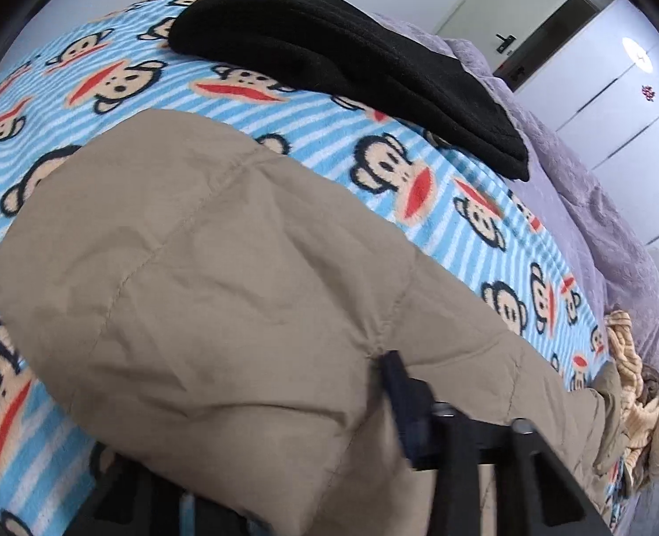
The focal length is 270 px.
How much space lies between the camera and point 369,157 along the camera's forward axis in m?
0.158

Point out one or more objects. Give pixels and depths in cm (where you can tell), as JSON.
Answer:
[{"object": "purple quilt", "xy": [600, 198]}, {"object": "folded black garment", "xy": [357, 70], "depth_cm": 18.9}, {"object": "sleeve", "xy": [229, 304], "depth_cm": 8.1}]

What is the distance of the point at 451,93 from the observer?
233 mm

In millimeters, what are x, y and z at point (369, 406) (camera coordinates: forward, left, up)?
(89, -14, -50)

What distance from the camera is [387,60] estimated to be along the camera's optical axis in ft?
0.602

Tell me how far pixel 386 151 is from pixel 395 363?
138mm

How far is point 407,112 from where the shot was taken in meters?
0.222

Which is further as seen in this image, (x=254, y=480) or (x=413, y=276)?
(x=413, y=276)

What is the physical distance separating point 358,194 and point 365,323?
0.231ft

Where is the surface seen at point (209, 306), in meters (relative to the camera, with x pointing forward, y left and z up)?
(0.078, 0.037, -0.011)

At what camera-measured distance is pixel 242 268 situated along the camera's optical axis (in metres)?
0.088

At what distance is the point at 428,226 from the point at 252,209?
0.335 feet

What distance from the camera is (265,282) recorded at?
0.090m

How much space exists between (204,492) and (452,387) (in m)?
0.108

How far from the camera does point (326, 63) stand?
7.01 inches

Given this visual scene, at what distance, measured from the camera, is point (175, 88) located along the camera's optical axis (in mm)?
128

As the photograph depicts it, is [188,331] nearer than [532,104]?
Yes

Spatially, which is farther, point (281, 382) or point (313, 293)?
point (313, 293)
